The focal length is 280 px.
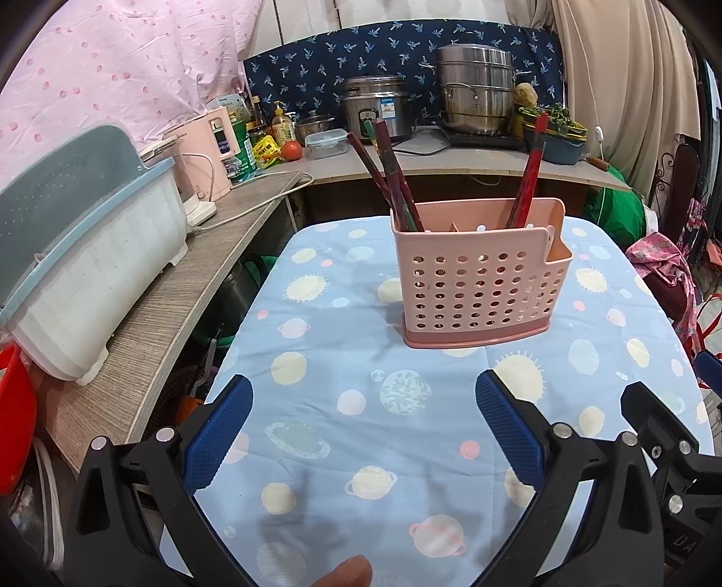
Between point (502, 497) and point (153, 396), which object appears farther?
point (153, 396)

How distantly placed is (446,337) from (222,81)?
126.9cm

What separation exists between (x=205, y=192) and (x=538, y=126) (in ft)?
2.382

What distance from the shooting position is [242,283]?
2.082 ft

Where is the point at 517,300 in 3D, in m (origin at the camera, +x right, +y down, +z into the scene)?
(0.158, 0.008, 0.251)

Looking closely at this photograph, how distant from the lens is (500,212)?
0.829ft

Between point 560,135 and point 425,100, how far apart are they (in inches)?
25.82

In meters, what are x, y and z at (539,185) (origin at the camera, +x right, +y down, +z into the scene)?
(0.578, -0.347, 0.720)

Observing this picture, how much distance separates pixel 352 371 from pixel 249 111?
128.4cm

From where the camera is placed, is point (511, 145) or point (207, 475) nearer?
point (207, 475)

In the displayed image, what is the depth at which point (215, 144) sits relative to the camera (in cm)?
59.4

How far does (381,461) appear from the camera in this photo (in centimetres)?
21.9

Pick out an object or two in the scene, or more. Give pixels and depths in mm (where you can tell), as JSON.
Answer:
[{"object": "pink perforated utensil holder", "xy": [481, 276], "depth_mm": 232}, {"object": "pink kettle", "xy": [212, 158]}]

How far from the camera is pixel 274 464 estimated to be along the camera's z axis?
0.741 feet

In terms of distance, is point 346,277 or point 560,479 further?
point 346,277

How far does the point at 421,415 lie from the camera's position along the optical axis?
247 mm

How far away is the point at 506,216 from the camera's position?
255 mm

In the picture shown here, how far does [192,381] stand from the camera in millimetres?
533
